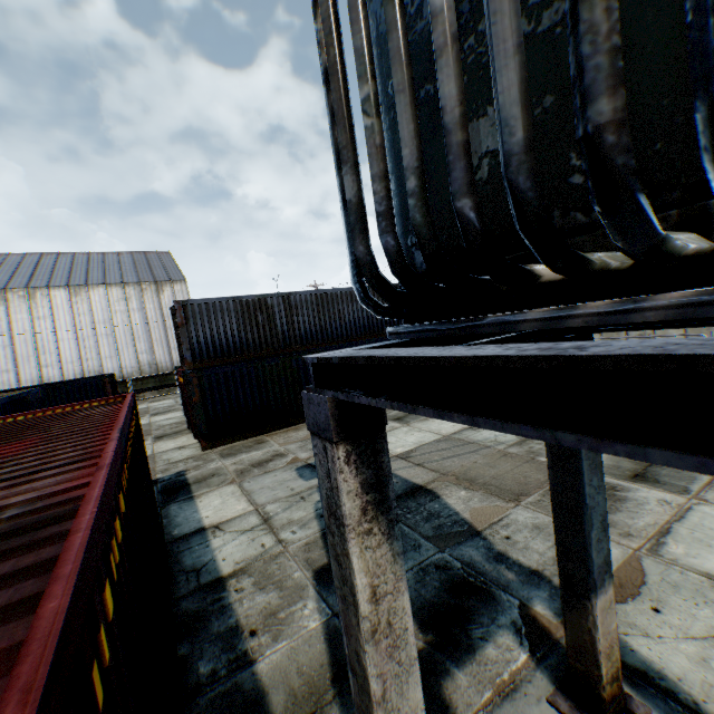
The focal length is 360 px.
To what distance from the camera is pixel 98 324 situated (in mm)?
33656

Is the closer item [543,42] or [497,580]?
[543,42]

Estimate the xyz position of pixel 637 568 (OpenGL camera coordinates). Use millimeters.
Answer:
(3816, -2875, -4855)

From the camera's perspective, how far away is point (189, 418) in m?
16.4

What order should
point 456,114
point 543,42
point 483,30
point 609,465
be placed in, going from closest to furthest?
point 456,114 → point 543,42 → point 483,30 → point 609,465

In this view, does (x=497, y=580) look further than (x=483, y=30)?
Yes

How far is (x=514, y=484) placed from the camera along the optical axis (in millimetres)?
7586

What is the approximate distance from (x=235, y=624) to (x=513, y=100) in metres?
6.22

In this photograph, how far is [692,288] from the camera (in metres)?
1.11

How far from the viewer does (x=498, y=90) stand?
939 mm

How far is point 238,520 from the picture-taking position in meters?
7.77

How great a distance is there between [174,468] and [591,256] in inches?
528

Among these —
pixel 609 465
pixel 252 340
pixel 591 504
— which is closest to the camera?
pixel 591 504

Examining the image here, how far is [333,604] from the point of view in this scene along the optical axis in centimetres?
500

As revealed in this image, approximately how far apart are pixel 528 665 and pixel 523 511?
309 centimetres

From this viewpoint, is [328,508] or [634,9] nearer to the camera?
[634,9]

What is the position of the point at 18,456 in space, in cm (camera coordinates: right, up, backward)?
(-372, -110, -392)

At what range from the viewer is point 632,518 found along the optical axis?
593cm

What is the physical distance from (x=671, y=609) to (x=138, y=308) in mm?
41085

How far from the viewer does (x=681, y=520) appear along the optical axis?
5699 mm

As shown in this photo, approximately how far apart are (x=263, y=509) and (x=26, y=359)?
34.7m

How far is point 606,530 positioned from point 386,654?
2.33 meters

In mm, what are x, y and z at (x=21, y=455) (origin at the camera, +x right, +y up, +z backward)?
(-3712, -1093, -3953)
